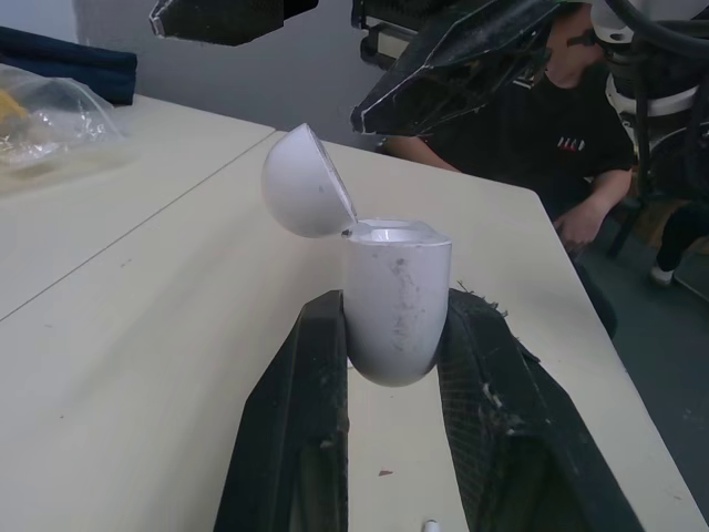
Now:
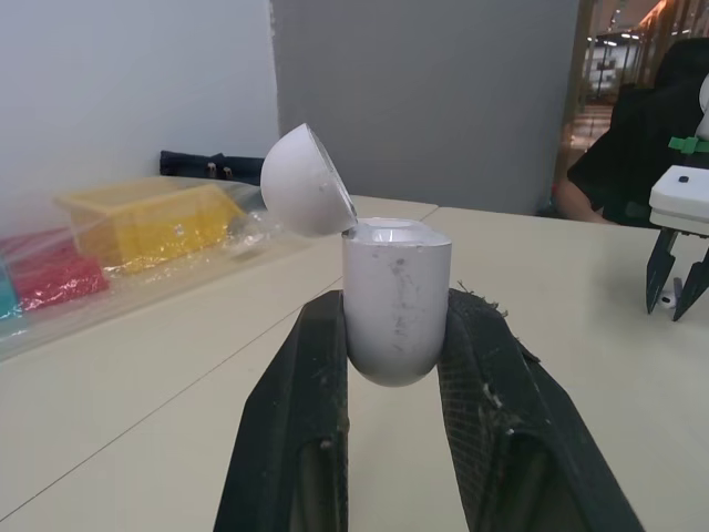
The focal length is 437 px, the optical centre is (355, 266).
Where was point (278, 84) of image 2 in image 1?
out of view
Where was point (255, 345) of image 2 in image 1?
[55, 291]
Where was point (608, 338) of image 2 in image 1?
hidden
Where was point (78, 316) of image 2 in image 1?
out of view
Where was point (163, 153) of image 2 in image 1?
out of view
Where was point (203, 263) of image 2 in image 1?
out of view
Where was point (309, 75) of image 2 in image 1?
out of view
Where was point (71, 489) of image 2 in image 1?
out of view
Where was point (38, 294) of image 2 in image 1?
out of view
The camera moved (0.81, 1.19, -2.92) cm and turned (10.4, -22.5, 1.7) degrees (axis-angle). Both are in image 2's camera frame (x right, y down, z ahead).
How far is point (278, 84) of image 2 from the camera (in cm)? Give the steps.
Same point in image 1: out of view, so can't triangulate
Estimated depth ≈ 89.1 cm
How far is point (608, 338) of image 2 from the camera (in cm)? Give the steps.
Same point in image 1: hidden, so can't triangulate
Estimated depth ≈ 33.0 cm
